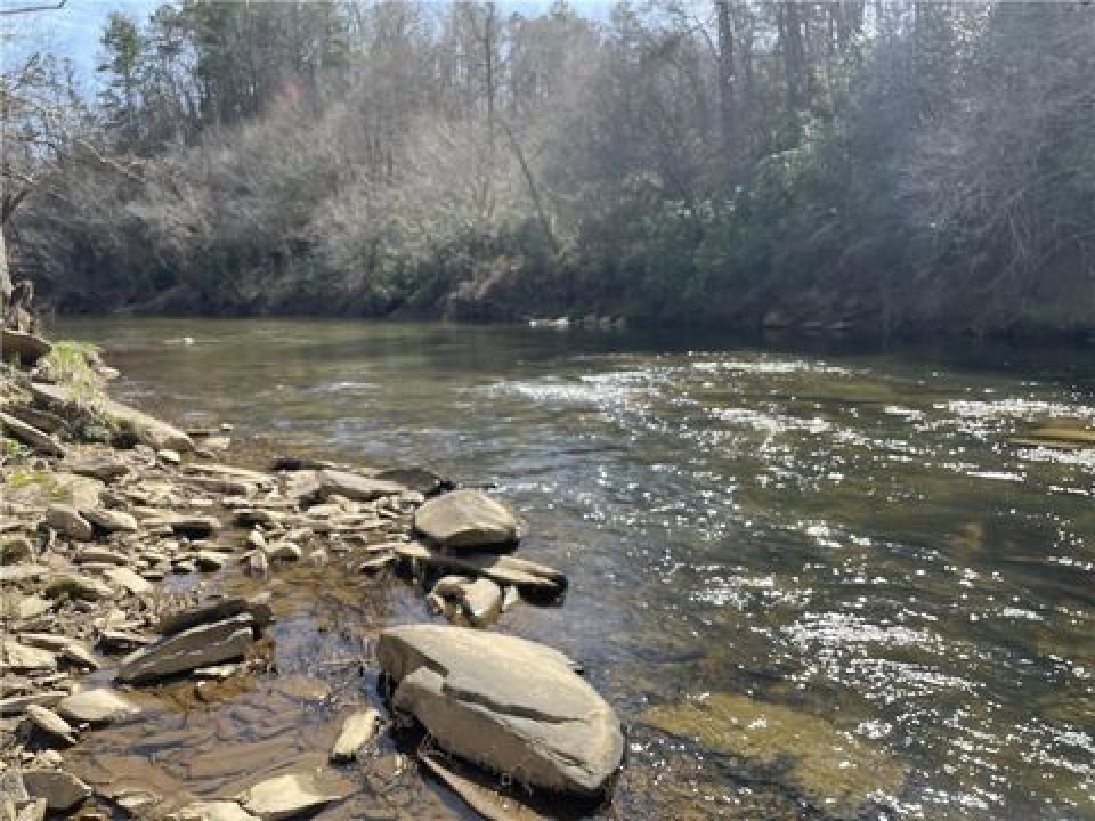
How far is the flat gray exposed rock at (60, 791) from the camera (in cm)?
420.7
